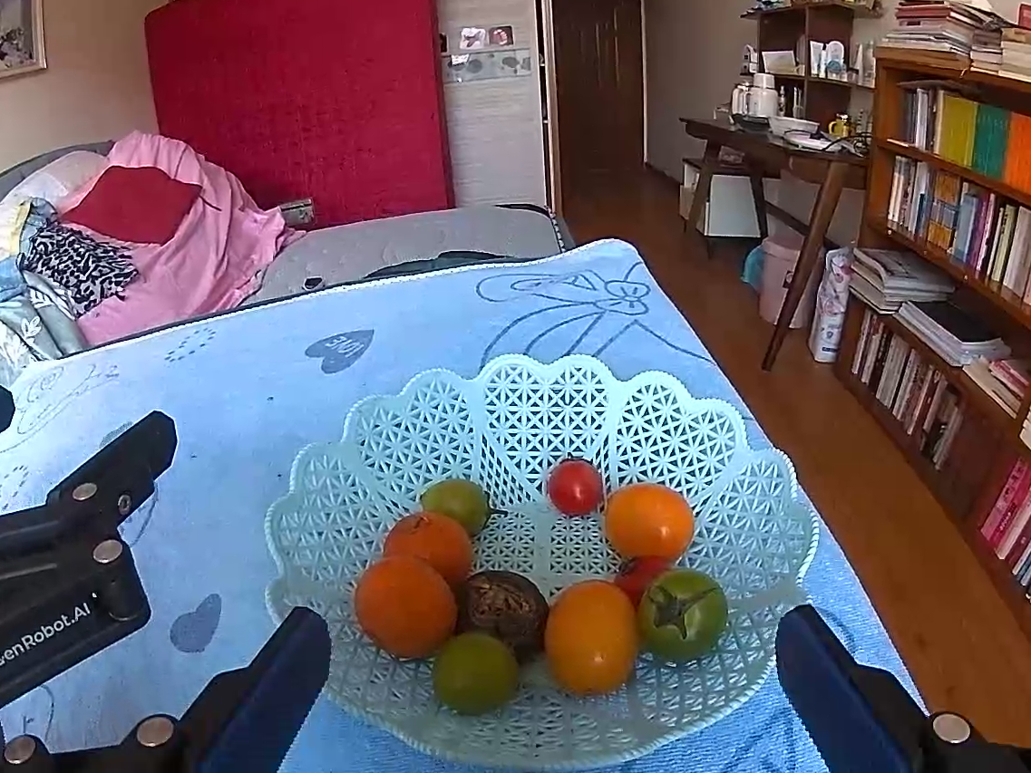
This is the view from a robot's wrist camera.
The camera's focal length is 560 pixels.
(1) Edge to edge, how wide is the red tomato at (577, 487)? Give it in cm.
Solution: 2.8 centimetres
(2) For my depth test, please say which of the dark brown round fruit at (500, 605) and the pale blue lattice basket at (500, 429) is the farther object.
Solution: The pale blue lattice basket
(3) How far apart are the dark brown round fruit at (500, 605) and the pale blue lattice basket at (500, 429) in real space, point to point? Give it in cm.
Solution: 11.7 centimetres
(4) Could you estimate how far the red tomato at (577, 487) is from the camera? Give it in cm.
Solution: 27.1 centimetres
